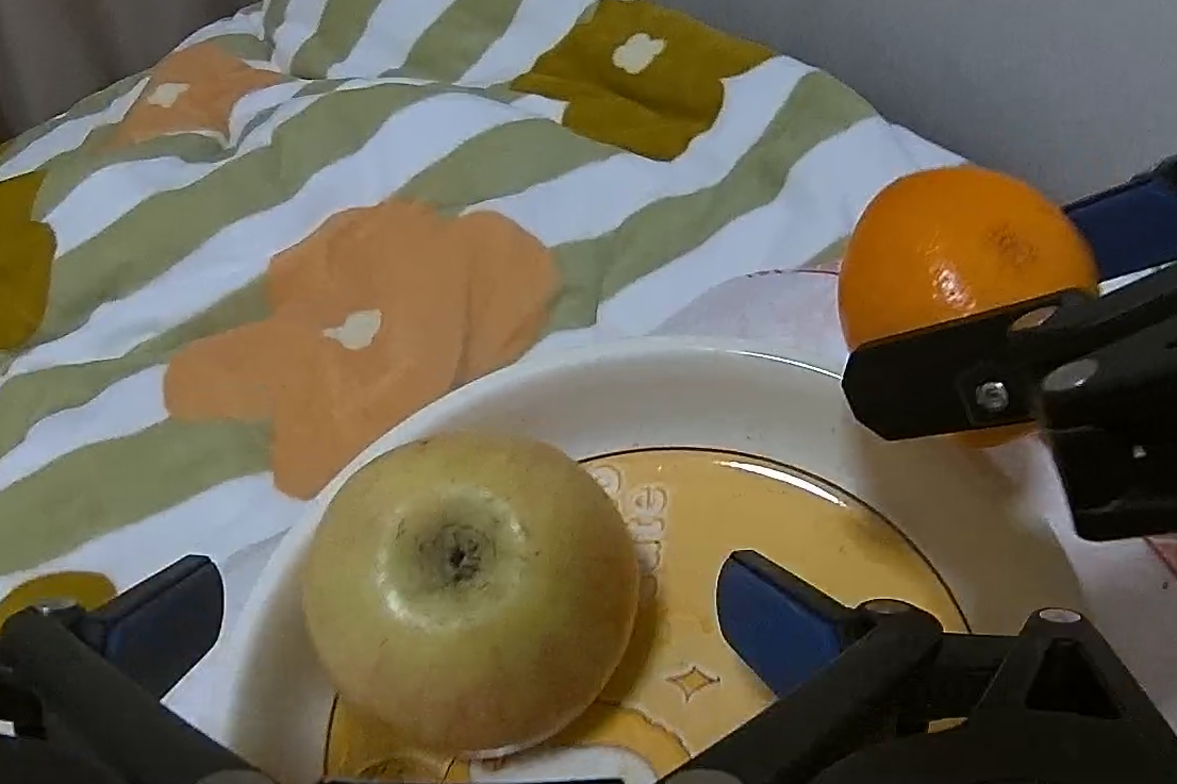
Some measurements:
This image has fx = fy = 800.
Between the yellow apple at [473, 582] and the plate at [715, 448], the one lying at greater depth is the plate.
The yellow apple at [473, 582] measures 6.9 cm across.
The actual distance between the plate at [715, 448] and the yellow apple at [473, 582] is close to 9.5 cm.
